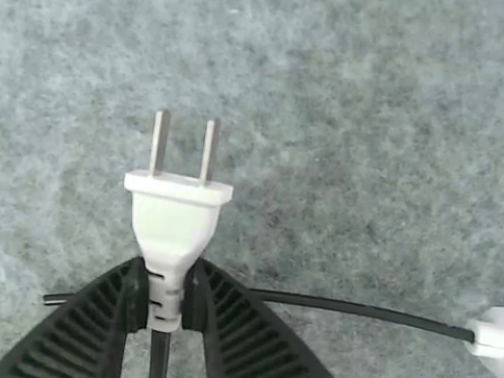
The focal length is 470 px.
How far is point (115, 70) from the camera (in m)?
0.138
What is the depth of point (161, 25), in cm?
13.7
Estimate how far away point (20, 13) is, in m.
0.136
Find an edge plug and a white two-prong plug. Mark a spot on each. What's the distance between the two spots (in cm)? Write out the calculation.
Edge plug: pixel (502, 344), depth ≈ 13.1 cm
White two-prong plug: pixel (175, 213), depth ≈ 11.2 cm
Offset across the image ≈ 9.7 cm
Depth offset = 13.1 - 11.2 = 1.9 cm
Straight-line distance = sqrt(offset across the image^2 + depth offset^2) = sqrt(9.7^2 + 1.9^2) = 9.9 cm
